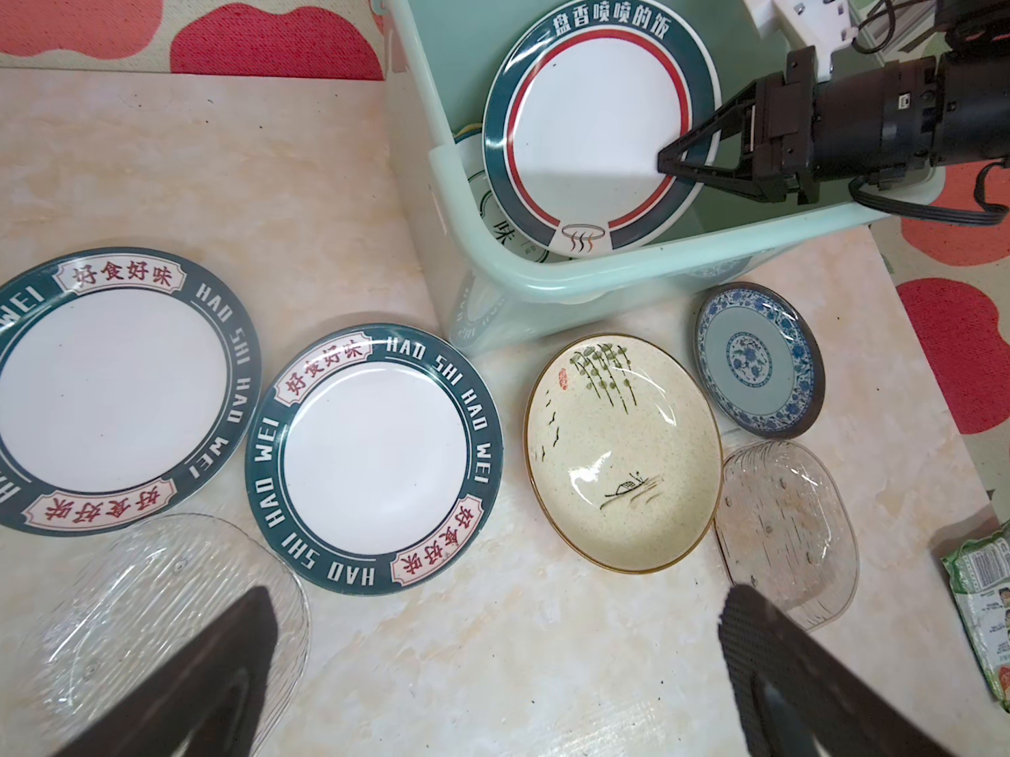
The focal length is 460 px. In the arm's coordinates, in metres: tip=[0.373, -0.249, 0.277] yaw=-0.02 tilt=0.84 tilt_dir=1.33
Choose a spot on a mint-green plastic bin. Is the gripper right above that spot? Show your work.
Mint-green plastic bin: at (634, 267)
Going straight down, the gripper lands at: (408, 548)
Error right in the picture ≈ 0.087 m
Error up in the picture ≈ 0.123 m
Picture right, in the arm's axes = (cos(yaw), sin(yaw)) = (cos(-0.02), sin(-0.02)) = (1.000, -0.020)
Picture up, in the arm's axes = (-sin(yaw), cos(yaw)) = (0.020, 1.000)
Move = error right × picture right + error up × picture up = 0.087 × (1.000, -0.020) + 0.123 × (0.020, 1.000) = (0.089, 0.121) m
Target = tip + move = (0.373, -0.249) + (0.089, 0.121) = (0.462, -0.128) m
Distance to move = √(0.089² + 0.121²) = 0.150 m
Lined up (within 0.02 m)? 0.150 ≥ 0.02, so no
